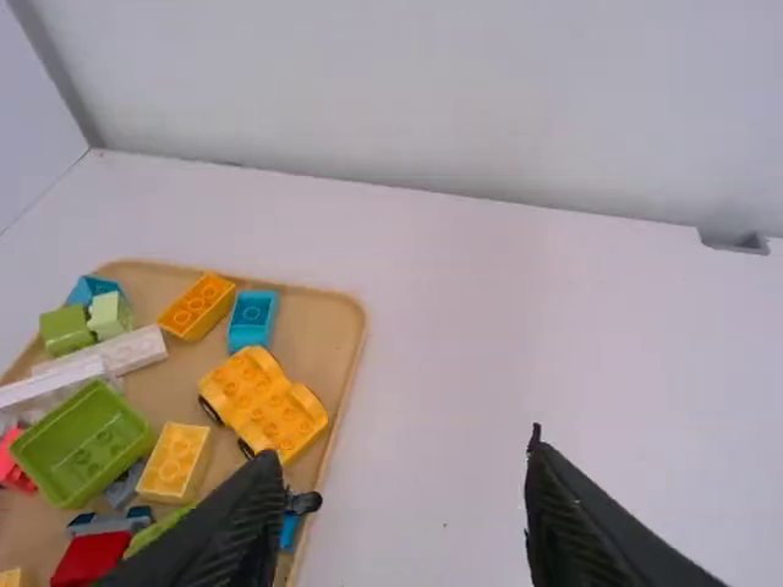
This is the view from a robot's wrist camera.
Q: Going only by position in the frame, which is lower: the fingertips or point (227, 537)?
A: In the frame, point (227, 537) appears lower than the fingertips.
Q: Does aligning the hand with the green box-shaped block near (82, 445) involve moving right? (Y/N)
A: N.
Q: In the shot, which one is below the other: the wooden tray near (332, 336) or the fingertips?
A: In the shot, the fingertips are below the wooden tray near (332, 336).
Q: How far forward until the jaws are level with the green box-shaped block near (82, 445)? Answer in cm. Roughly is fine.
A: 18 centimetres forward.
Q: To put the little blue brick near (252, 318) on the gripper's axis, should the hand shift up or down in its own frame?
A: You'd move down.
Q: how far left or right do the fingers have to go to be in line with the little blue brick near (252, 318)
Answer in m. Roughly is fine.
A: Close to 0.12 metres left.
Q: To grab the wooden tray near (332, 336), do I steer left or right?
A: Should be left.
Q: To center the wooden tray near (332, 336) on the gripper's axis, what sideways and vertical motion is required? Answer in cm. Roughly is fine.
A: You'd move 6 centimetres left and 14 centimetres down.
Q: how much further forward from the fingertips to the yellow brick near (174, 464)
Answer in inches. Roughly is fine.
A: 6 inches.
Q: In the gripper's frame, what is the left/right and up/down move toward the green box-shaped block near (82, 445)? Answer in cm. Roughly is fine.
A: It's 22 centimetres left and 16 centimetres down.
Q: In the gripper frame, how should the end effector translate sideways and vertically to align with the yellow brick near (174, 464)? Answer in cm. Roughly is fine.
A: You'd move 15 centimetres left and 17 centimetres down.
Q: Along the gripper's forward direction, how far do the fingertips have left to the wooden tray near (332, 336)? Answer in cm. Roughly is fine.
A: 28 centimetres ahead.
